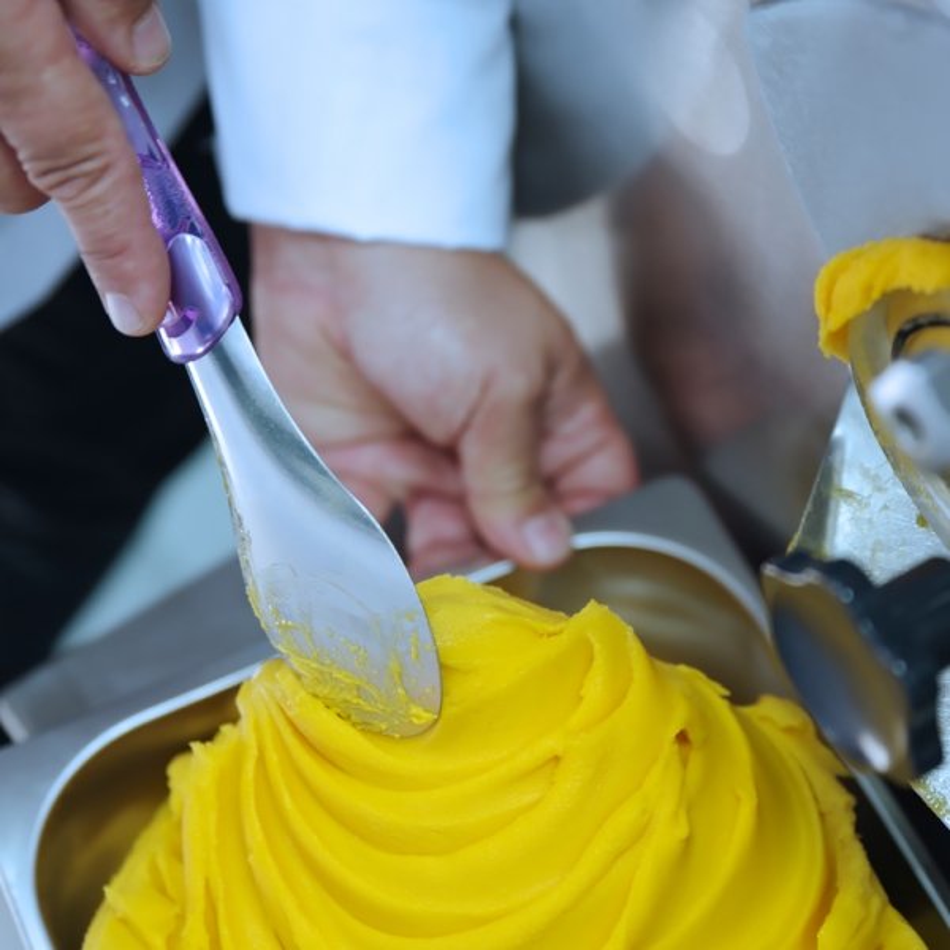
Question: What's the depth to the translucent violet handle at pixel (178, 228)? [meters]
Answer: 0.40

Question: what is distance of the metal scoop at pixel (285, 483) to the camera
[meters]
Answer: 0.39

